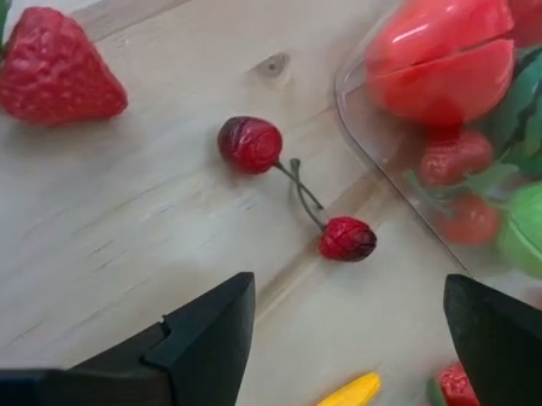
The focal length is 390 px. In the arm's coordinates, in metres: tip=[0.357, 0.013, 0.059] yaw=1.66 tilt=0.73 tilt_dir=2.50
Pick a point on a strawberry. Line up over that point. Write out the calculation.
Strawberry: pixel (47, 67)
Going straight down, the gripper lands at: (274, 288)
Gap right in the image ≈ -0.078 m
Gap up in the image ≈ 0.058 m
Image right, in the arm's axes = (cos(yaw), sin(yaw)) = (cos(1.66), sin(1.66)) = (-0.089, 0.996)
Image up, in the arm's axes = (-sin(yaw), cos(yaw)) = (-0.996, -0.089)
Move = gap right × image right + gap up × image up = -0.078 × (-0.089, 0.996) + 0.058 × (-0.996, -0.089) = (-0.051, -0.083) m
Goal = tip + move = (0.357, 0.013) + (-0.051, -0.083) = (0.306, -0.070) m
Distance to move = √((-0.051)² + (-0.083)²) = 0.097 m
Lined up already (within 0.02 m)? 0.097 ≥ 0.02, so no
